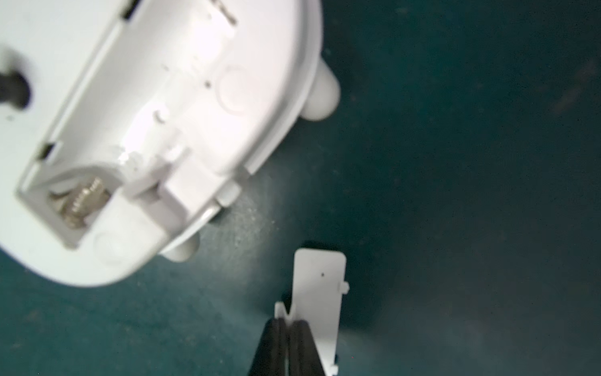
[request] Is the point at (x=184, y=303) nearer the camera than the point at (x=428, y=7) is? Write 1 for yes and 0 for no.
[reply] 0
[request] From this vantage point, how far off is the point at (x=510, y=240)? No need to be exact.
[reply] 9 cm.
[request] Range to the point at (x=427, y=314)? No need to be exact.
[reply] 10 cm.
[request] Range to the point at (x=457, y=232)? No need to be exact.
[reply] 9 cm.
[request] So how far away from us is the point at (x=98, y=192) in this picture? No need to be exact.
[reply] 6 cm.
